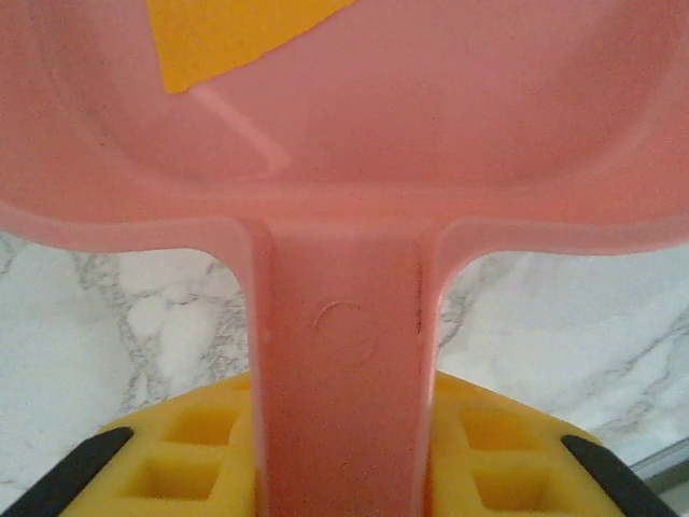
Prompt: Depth estimate for the spot at (279, 142), please. A rough figure will do. Spell it out.
Response: Four inches

Prompt: Quick one: depth of the spot at (586, 159)? A rough figure will do. Spell it out.
Response: Three inches

Prompt: What's the depth of the spot at (447, 394) in this frame? A rough figure will do. Spell it out.
Response: Three inches

Prompt: Work out whether the pink dustpan handle @ (339, 409) or the spot at (406, 182) is the more distant one.
Response: The spot at (406, 182)

Prompt: how far between the spot at (586, 159) and the pink dustpan handle @ (339, 409)
A rough figure will do. Spell it out.
Response: Three inches

Prompt: Check: the spot at (158, 264) nearer than 3 inches to camera? True or false?
Response: False

Prompt: is the spot at (374, 477) closer than 4 inches to the camera
True or false?
Response: True

